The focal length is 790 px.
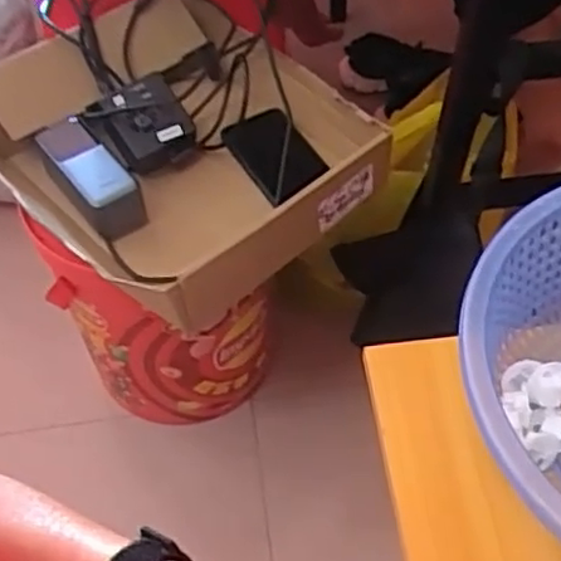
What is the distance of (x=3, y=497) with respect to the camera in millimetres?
387

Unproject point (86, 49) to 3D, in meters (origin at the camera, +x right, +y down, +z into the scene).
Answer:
(-0.197, -0.234, 0.839)

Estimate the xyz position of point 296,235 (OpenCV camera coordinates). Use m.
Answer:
(0.016, -0.043, 0.770)

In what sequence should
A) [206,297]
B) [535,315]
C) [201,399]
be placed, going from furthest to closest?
[201,399], [206,297], [535,315]

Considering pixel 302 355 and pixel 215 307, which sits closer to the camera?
pixel 215 307

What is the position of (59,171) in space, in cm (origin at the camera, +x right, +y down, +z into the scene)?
(-21.7, -10.7, 80.8)

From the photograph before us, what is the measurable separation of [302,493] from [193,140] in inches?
21.53

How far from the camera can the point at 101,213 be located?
82.4 centimetres

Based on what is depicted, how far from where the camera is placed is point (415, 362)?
553 mm

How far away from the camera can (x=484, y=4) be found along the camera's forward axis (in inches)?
30.66

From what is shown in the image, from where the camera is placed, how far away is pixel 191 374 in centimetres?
95.2

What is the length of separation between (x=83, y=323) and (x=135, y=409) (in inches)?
7.50

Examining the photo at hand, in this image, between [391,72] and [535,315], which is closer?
[535,315]

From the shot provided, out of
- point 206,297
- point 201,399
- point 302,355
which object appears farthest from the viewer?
point 302,355

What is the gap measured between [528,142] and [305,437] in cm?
50.7

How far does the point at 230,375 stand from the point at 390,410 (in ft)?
1.586

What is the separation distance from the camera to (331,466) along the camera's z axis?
1.116 m

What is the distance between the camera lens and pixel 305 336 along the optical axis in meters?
1.125

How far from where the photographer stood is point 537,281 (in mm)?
537

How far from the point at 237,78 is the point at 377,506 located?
0.603m

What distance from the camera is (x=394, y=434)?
534 mm

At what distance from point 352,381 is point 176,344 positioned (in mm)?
316

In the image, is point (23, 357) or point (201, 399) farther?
point (23, 357)
